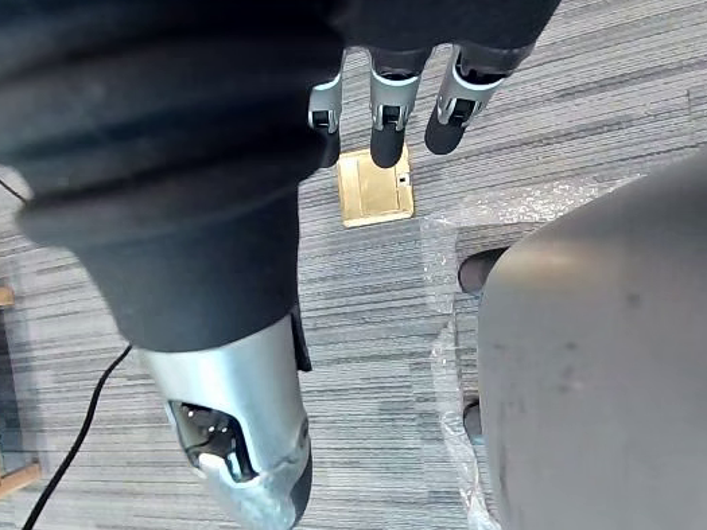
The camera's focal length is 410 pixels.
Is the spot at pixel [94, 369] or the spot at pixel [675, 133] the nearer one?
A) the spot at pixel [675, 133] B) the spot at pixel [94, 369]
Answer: A
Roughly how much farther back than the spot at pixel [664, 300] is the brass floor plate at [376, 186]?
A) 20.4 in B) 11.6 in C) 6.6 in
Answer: A
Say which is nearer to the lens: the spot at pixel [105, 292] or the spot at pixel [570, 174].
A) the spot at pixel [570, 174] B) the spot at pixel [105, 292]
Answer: B
